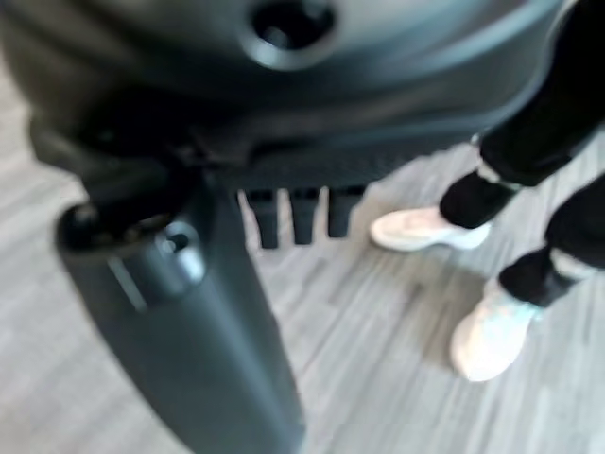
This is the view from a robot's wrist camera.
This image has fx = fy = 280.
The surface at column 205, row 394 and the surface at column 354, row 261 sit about 59.2 cm from each other.
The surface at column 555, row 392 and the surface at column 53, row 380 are 88.0 cm apart.
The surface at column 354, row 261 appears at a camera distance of 64.1 cm.
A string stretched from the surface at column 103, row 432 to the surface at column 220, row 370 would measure 51.2 cm.
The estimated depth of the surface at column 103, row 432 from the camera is 41.4 cm.
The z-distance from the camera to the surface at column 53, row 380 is 44.2 cm.
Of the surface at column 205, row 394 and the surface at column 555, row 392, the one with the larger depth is the surface at column 555, row 392.
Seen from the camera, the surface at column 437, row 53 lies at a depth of 4.3 cm.
